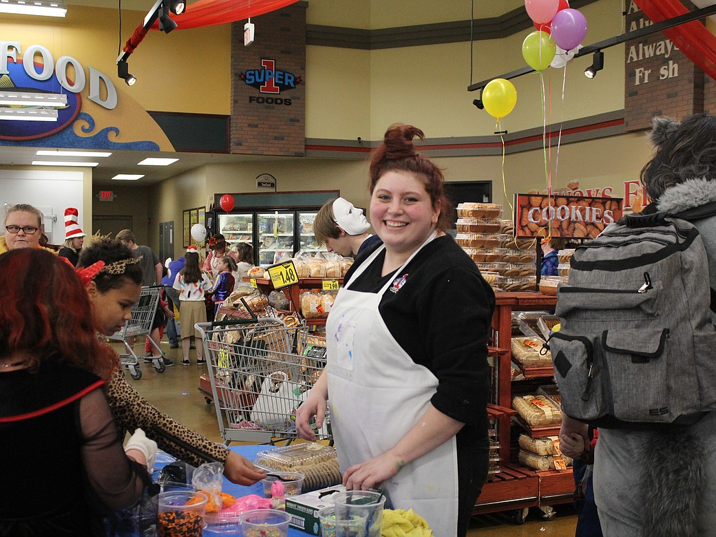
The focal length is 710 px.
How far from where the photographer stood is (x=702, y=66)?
785cm

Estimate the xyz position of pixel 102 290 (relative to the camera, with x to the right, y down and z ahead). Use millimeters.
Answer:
(-753, 64, 2067)

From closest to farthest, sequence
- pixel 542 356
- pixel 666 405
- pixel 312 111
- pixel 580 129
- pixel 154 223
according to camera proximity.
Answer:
pixel 666 405 → pixel 542 356 → pixel 580 129 → pixel 312 111 → pixel 154 223

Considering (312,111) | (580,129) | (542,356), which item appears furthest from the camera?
(312,111)

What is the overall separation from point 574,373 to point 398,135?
83 centimetres

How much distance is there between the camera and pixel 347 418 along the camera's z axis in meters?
2.10

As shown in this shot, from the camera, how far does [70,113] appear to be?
12282 mm

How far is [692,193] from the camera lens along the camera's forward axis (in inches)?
71.5

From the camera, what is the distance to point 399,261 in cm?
212

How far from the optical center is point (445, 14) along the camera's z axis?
14.4 meters

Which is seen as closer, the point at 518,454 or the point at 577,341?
the point at 577,341

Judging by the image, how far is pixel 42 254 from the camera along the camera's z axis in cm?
151

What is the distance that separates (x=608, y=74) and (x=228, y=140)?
685 cm

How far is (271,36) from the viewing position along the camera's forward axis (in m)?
13.8

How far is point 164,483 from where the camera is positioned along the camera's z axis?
197 centimetres

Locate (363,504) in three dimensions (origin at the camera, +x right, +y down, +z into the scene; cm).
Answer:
(1, 57, 170)

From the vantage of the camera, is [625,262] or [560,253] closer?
[625,262]

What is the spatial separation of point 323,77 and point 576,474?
1274cm

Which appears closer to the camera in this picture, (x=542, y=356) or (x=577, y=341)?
(x=577, y=341)

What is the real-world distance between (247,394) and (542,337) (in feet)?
6.07

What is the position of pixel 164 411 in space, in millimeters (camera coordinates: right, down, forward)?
(-1875, 1382, 6803)

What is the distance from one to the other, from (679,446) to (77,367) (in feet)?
4.64

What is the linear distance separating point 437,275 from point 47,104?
32.3 feet
